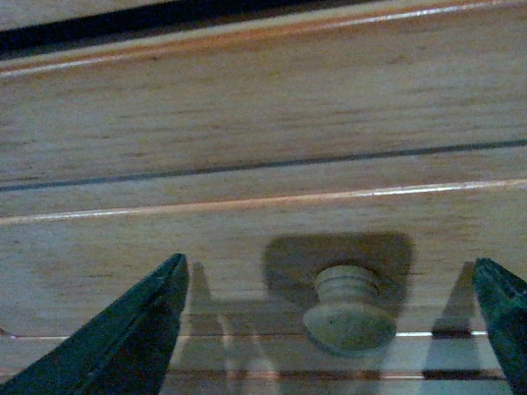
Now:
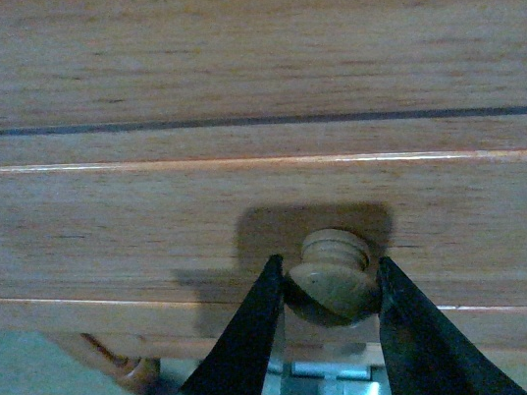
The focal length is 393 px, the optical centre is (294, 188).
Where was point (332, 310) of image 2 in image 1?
moved
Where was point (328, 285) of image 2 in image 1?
moved
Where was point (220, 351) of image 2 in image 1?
on the gripper
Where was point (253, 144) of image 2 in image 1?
moved
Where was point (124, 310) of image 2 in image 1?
out of view
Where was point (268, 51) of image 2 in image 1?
moved
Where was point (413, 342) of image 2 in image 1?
on the gripper
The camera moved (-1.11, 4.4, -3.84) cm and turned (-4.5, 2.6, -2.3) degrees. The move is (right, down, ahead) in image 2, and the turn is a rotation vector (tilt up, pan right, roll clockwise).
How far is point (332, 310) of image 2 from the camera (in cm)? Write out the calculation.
Match in image 1: it moved, so can't triangulate
Depth: about 9.2 cm
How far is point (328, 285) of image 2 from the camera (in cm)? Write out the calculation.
Match in image 1: it moved, so can't triangulate
Depth: about 9.1 cm
